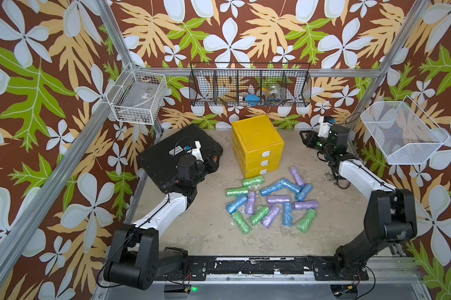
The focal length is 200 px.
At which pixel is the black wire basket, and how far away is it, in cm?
(226, 84), 99.4 cm
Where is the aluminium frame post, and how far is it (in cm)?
(411, 24), 78.1 cm
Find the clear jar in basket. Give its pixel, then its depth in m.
(274, 95), 0.996 m
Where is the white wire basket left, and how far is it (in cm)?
(137, 96), 87.4 cm
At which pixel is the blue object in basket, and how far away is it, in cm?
(252, 99), 96.2 cm
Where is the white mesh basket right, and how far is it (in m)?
(405, 134), 0.818 m
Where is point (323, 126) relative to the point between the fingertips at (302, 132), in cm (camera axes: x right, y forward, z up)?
5.8, -9.1, 1.9
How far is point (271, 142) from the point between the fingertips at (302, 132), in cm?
15.8
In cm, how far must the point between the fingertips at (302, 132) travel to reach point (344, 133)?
23.7
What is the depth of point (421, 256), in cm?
74.7
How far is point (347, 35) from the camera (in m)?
0.842
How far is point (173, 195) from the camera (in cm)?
60.4
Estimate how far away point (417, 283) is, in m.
0.735
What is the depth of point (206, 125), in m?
1.252
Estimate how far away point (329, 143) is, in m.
0.729
